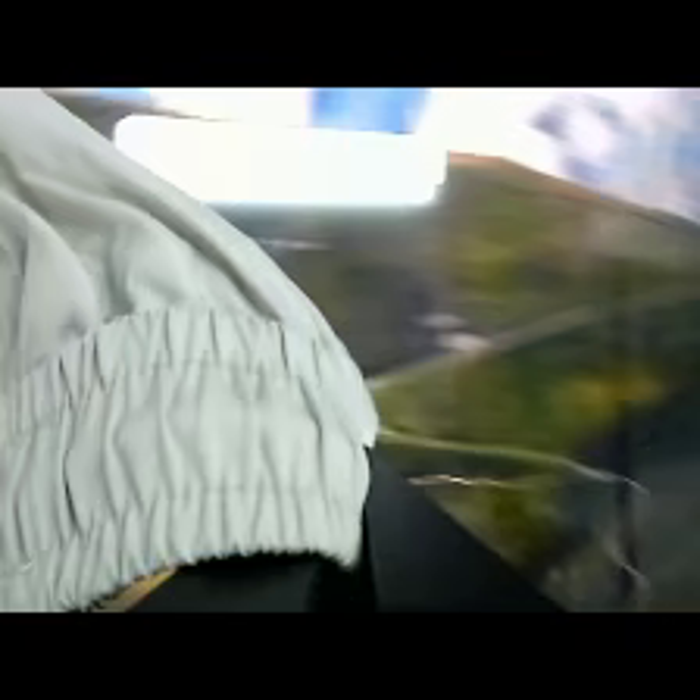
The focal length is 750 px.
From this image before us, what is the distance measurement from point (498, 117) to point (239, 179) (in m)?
0.151

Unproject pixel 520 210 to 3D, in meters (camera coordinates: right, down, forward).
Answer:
(0.105, -0.082, 0.407)

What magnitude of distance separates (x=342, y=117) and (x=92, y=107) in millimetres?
120

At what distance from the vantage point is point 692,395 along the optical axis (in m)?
0.444

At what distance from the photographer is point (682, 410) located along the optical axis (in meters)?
0.442

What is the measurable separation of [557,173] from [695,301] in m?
0.119

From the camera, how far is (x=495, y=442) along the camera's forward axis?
39.8cm

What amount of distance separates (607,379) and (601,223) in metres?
0.089

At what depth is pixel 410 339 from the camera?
0.384m

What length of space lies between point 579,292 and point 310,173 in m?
0.167

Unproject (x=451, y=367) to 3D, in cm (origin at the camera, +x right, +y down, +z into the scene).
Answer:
(6.5, 0.3, 39.1)

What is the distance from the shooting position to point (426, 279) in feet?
1.273

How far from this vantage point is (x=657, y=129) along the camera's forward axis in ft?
1.457

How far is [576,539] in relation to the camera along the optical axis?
0.411 meters

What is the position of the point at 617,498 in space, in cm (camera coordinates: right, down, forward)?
(16.4, 7.7, 42.2)

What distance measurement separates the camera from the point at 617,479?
423 millimetres

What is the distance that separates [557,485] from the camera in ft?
1.345

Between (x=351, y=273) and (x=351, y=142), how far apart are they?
66 millimetres
